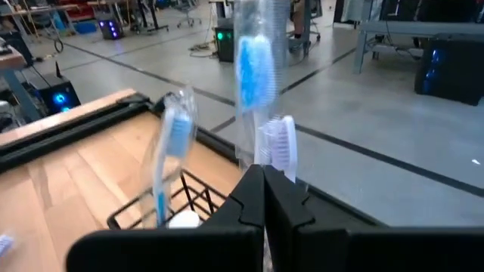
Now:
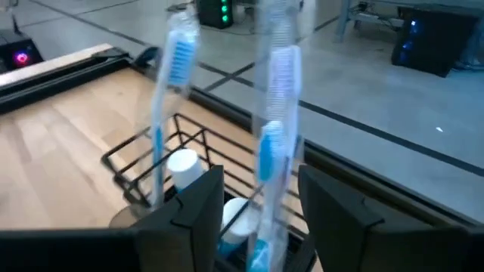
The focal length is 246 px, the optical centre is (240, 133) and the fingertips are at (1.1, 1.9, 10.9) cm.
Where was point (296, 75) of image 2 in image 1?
[290, 144]
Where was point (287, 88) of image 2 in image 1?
[282, 159]
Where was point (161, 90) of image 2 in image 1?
[161, 159]
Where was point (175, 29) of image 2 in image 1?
[172, 107]
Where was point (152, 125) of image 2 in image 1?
[153, 189]
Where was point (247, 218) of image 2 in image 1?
out of view
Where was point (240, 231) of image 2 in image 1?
out of view
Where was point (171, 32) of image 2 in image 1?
[169, 109]
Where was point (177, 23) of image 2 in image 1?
[174, 100]
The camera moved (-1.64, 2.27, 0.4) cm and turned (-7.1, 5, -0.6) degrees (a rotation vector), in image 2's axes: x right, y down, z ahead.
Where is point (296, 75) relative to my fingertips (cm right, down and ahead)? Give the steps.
Match in image 1: (290, 144)
Lens distortion: small
Corrected for the turn = (290, 144) rotated by (7.1, -5, 0.6) degrees = (268, 114)
Parallax in y = 114 - 75 = 39 px
Pixels from centre = 114 - 133 = -19 px
Depth = (focal length * move down - pixels from centre * move ahead) / parallax = (246 * 2.27 - (-19) * 0.4) / 39 = (558.42 - (-7.6)) / 39 = 566.02 / 39 = 14.5 cm
Right of the camera = (x - centre x) * depth / focal length = (296 - 240) * 14.5 / 246 = 3.3 cm
Down from the camera = (y - centre y) * depth / focal length = (75 - 133) * 14.5 / 246 = -3.4 cm
Offset = (right, down, depth) - fingertips = (3.3, -3.4, 14.5) - (1.1, 1.9, 10.9) = (2.2, -5.3, 3.6) cm
Between the fingers? no
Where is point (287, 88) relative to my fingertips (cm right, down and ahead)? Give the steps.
Match in image 1: (282, 159)
Lens distortion: small
Corrected for the turn = (282, 159) rotated by (7.1, -5, 0.6) degrees = (260, 129)
Parallax in y = 129 - 88 = 41 px
Pixels from centre = 129 - 133 = -4 px
Depth = (focal length * move down - pixels from centre * move ahead) / parallax = (246 * 2.27 - (-4) * 0.4) / 41 = (558.42 - (-1.6)) / 41 = 560.02 / 41 = 13.7 cm
Right of the camera = (x - centre x) * depth / focal length = (287 - 240) * 13.7 / 246 = 2.6 cm
Down from the camera = (y - centre y) * depth / focal length = (88 - 133) * 13.7 / 246 = -2.5 cm
Offset = (right, down, depth) - fingertips = (2.6, -2.5, 13.7) - (1.1, 1.9, 10.9) = (1.5, -4.4, 2.8) cm
Between the fingers? no
